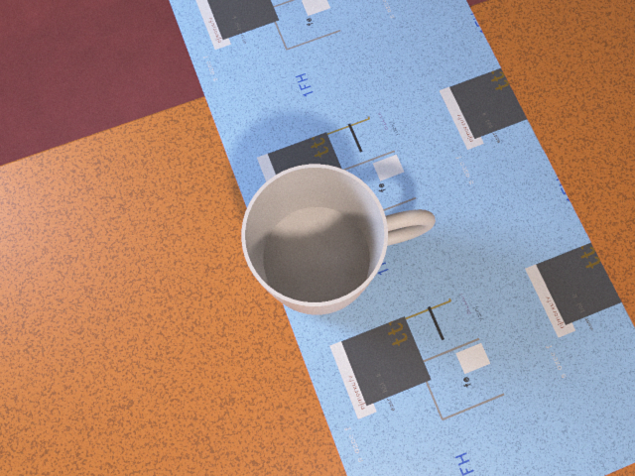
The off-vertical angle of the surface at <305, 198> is 3°.
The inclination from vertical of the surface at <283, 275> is 90°.
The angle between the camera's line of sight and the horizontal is 77°.
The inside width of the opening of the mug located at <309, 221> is 0.083 meters.
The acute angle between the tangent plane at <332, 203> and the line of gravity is 3°.
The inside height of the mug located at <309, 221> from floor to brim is 0.076 meters.
